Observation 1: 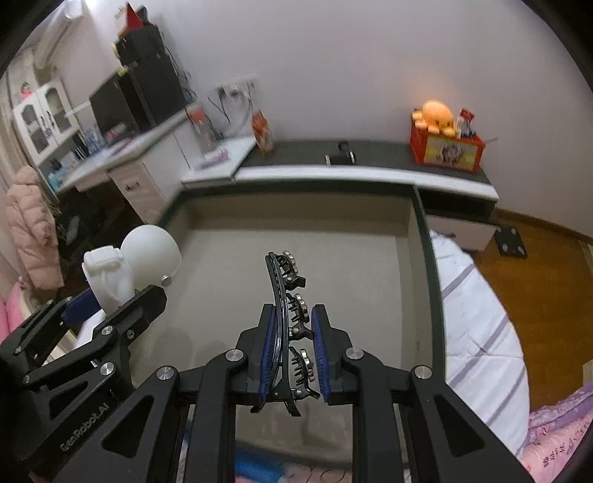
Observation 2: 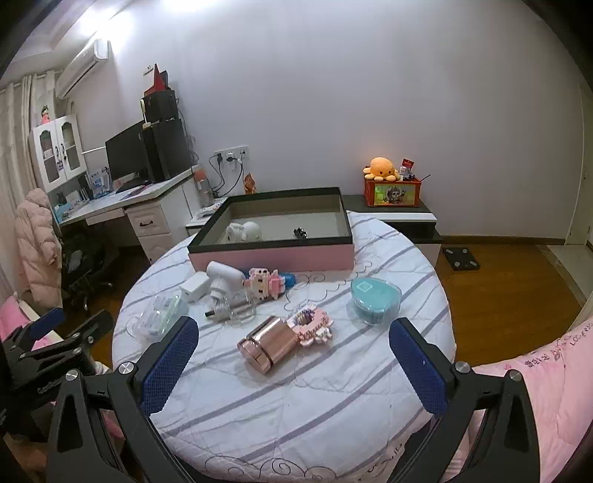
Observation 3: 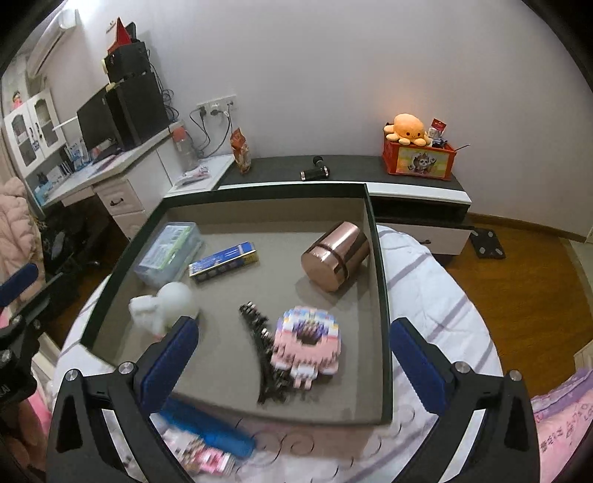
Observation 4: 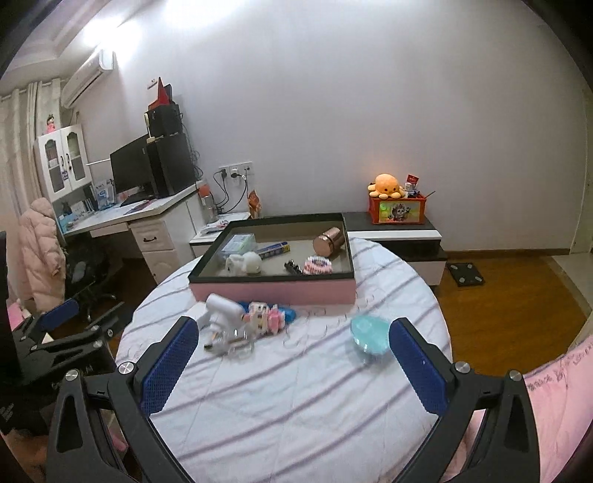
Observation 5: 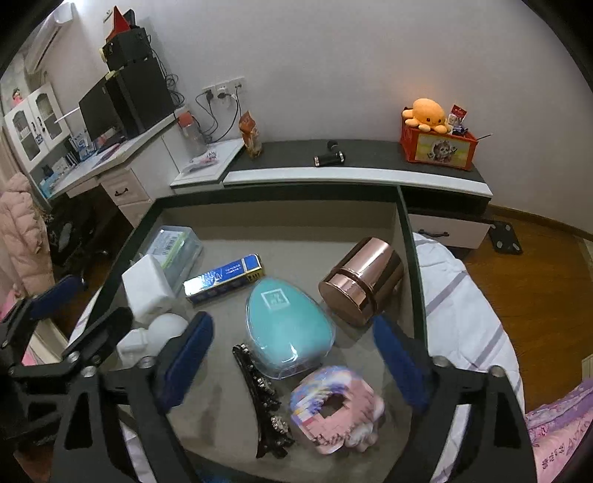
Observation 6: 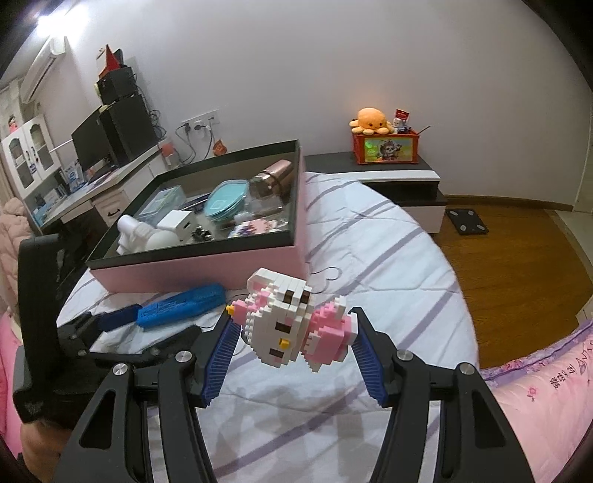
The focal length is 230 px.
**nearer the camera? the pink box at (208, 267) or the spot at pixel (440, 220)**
The pink box at (208, 267)

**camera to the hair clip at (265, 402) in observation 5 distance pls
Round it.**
14 cm

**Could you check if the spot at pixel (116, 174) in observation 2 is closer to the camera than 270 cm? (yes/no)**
Yes

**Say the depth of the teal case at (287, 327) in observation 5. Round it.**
14 cm

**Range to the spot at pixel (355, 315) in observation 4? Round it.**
33 cm

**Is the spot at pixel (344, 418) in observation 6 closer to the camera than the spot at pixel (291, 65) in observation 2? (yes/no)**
Yes

